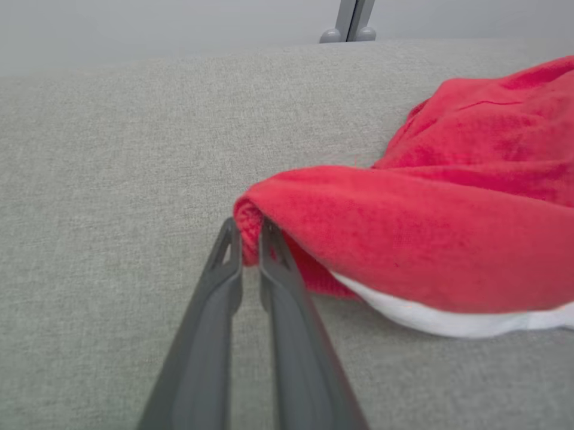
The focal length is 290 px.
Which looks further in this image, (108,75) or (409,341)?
(108,75)

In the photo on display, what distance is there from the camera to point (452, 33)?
59.4 centimetres

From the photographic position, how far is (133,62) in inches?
10.31

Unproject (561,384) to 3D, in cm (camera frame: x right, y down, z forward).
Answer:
(12.1, 7.5, 13.4)

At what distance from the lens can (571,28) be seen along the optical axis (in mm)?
626

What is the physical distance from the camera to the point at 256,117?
0.213 meters

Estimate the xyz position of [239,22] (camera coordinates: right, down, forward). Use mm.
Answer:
(-84, -344, 498)

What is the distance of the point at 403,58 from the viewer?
0.917ft

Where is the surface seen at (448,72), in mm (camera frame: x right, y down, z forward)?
(142, -126, 264)

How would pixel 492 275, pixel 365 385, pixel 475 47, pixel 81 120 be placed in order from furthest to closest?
pixel 475 47
pixel 81 120
pixel 365 385
pixel 492 275

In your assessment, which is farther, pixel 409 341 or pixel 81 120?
pixel 81 120

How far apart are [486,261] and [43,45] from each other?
68.4 cm

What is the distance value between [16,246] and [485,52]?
16.48 inches

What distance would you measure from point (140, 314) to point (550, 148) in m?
0.196

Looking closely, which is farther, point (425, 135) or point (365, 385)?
point (425, 135)

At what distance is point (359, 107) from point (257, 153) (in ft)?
0.298

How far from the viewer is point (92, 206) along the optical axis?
0.163 metres

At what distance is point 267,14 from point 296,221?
1.786 ft

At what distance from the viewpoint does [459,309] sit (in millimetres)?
110

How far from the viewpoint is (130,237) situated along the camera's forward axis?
0.153 m

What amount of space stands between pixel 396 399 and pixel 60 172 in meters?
0.226

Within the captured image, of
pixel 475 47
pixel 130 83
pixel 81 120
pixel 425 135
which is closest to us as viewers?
pixel 425 135

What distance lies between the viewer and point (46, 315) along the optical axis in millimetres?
129
